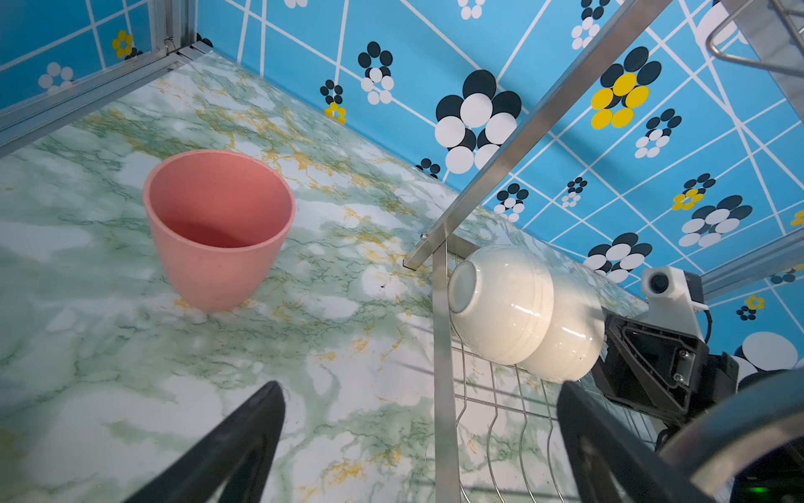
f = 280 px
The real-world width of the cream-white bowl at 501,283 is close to 4.2 in.
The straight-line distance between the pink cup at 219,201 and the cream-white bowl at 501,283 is 10.2 in.
